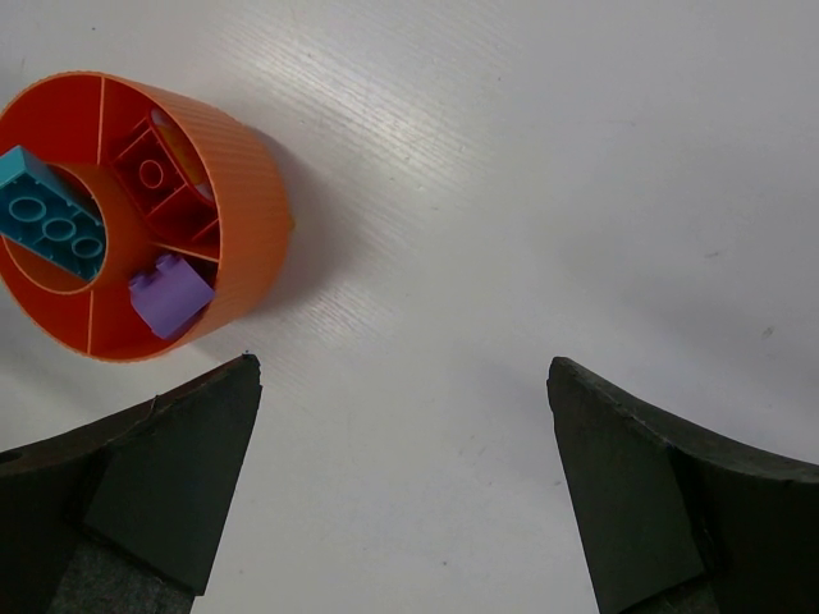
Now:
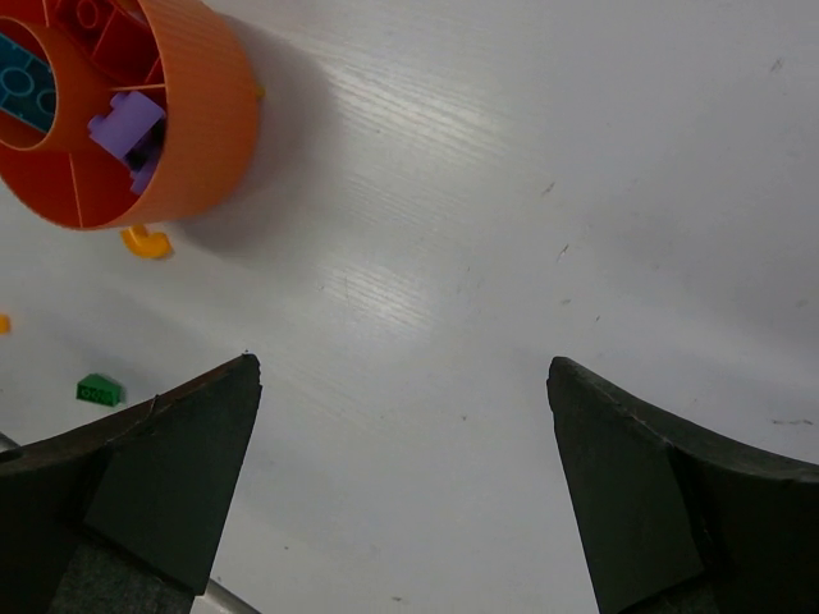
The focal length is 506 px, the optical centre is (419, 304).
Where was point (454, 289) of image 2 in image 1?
[455, 452]
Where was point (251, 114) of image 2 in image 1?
[283, 253]
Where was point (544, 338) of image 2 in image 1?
[530, 510]
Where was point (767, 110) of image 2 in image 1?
[755, 368]
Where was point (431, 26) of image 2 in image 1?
[478, 214]
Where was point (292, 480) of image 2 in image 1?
[258, 588]
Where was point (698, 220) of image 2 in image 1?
hidden
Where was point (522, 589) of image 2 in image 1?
out of view
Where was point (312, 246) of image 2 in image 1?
[320, 381]
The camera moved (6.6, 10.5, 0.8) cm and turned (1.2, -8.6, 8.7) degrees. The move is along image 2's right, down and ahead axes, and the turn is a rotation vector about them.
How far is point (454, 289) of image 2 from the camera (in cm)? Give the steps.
Same point in image 1: (455, 452)
Lens distortion: small
Without the rotation = (455, 452) rotated by (-1.2, 8.6, -8.7) degrees = (557, 454)
Shift in y = 454 - 289 = 165 px
Pixels from centre = 454 - 304 = 150 px
Depth = (focal length × move down - pixels from centre × move ahead) / shift = (506 × 10.5 - 150 × 0.8) / 165 = (5313 - 120) / 165 = 5193 / 165 = 31.5 cm
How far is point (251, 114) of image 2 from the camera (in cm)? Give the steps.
Same point in image 1: (283, 253)
Lens distortion: small
Without the rotation = (283, 253) rotated by (-1.2, 8.6, -8.7) degrees = (357, 280)
Shift in y = 280 - 114 = 166 px
Pixels from centre = 280 - 304 = -24 px
Depth = (focal length × move down - pixels from centre × move ahead) / shift = (506 × 10.5 - (-24) × 0.8) / 166 = (5313 - (-19.2)) / 166 = 5332.2 / 166 = 32.1 cm
